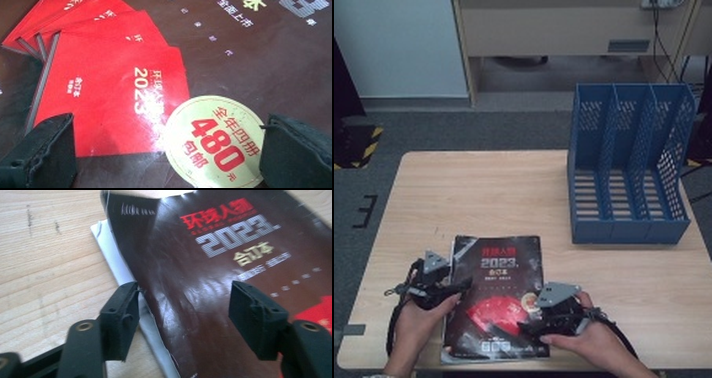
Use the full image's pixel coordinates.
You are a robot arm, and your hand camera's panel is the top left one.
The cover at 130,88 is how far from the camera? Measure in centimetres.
The depth is 12.3 centimetres.
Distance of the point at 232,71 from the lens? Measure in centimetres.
It's 13.1 centimetres away.
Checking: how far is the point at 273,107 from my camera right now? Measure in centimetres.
The point at 273,107 sits about 12.1 centimetres away.
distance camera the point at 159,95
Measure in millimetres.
The depth is 122 millimetres.
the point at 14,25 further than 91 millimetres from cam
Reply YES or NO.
YES
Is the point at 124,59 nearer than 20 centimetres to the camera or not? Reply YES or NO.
YES
